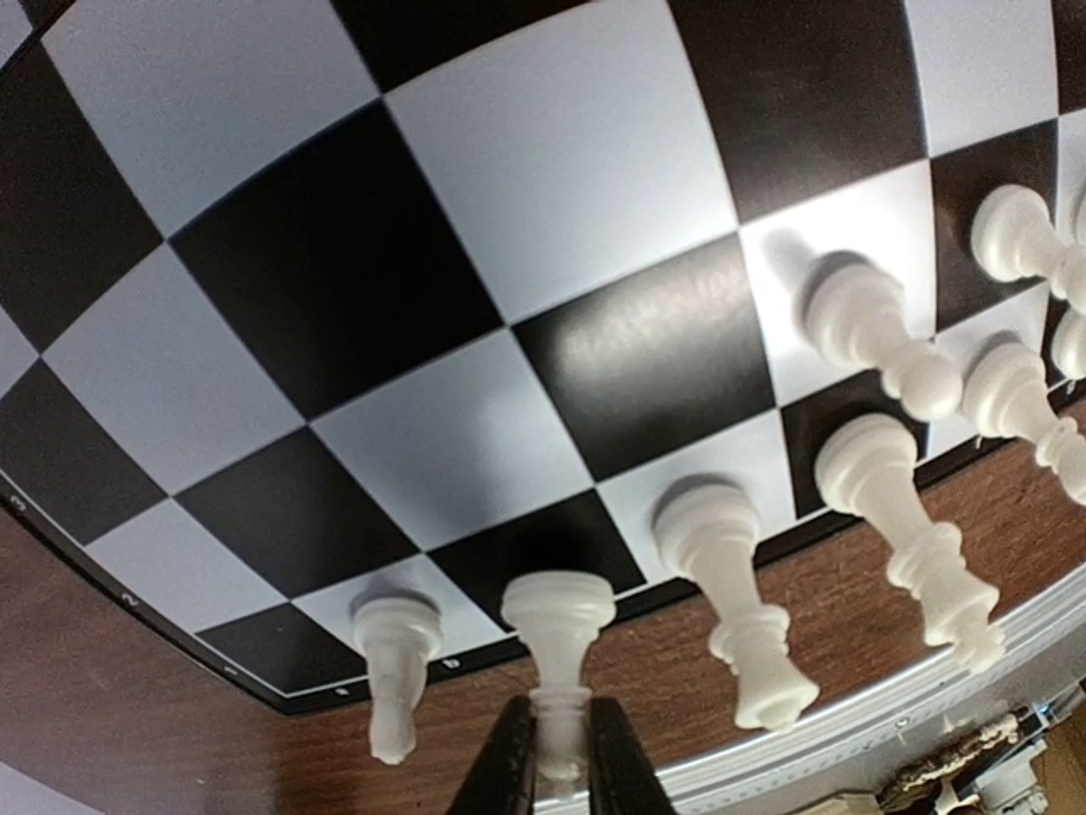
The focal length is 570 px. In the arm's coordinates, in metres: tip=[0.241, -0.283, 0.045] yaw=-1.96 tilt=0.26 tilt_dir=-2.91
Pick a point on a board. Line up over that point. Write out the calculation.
Board: at (509, 170)
Spot straight below the gripper: (564, 721)
Offset right in the picture ≈ -0.003 m
Offset up in the picture ≈ 0.085 m
Picture right, in the arm's axes = (cos(yaw), sin(yaw)) = (cos(-1.96), sin(-1.96)) = (-0.379, -0.925)
Picture up, in the arm's axes = (-sin(yaw), cos(yaw)) = (0.925, -0.379)
Move = offset right × picture right + offset up × picture up = -0.003 × (-0.379, -0.925) + 0.085 × (0.925, -0.379) = (0.080, -0.029) m
Goal = tip + move = (0.241, -0.283) + (0.080, -0.029) = (0.321, -0.312) m
Distance to move = √(0.080² + (-0.029)²) = 0.085 m
Lined up already (within 0.02 m)? 0.085 ≥ 0.02, so no
